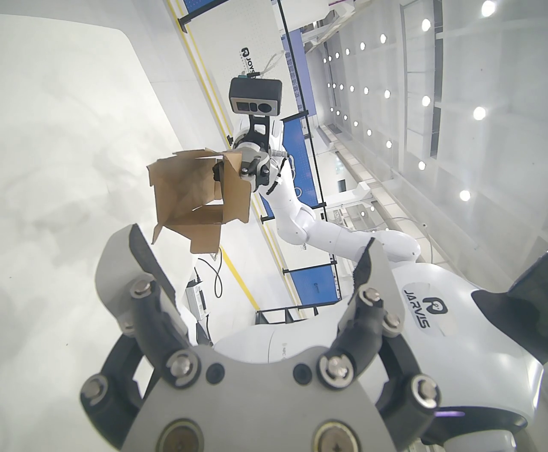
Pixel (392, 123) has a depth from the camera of 193.7 in.
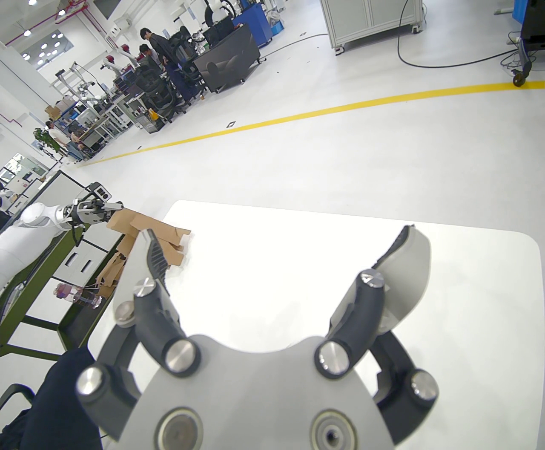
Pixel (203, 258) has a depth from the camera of 23.6 in.
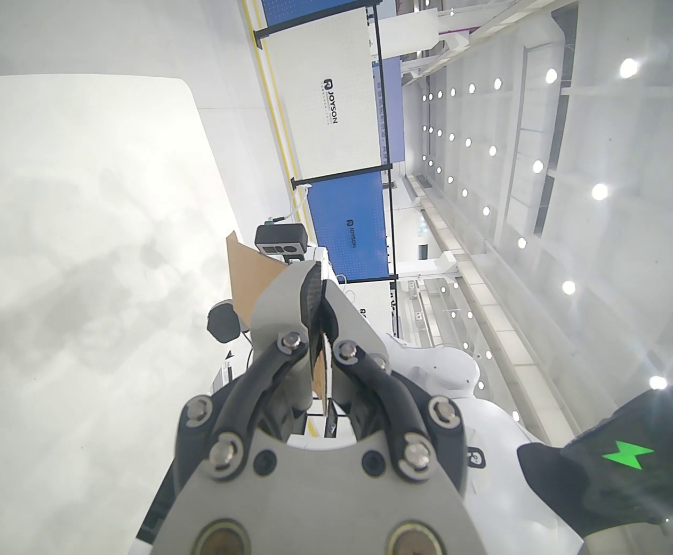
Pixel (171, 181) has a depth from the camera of 19.1 in.
